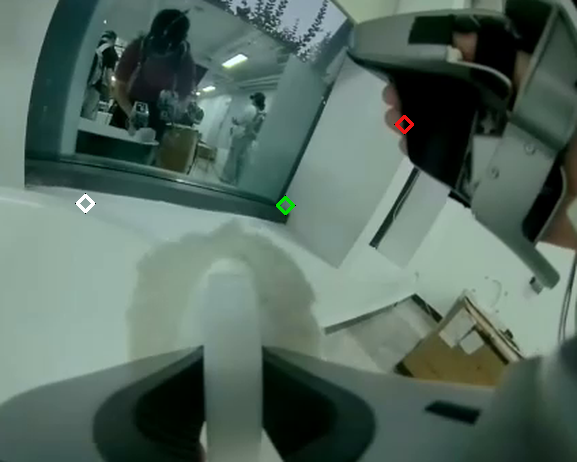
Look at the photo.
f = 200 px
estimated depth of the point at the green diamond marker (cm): 82.7
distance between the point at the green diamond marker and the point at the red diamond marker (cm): 69.9
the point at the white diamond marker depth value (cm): 30.2
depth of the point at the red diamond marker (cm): 13.4
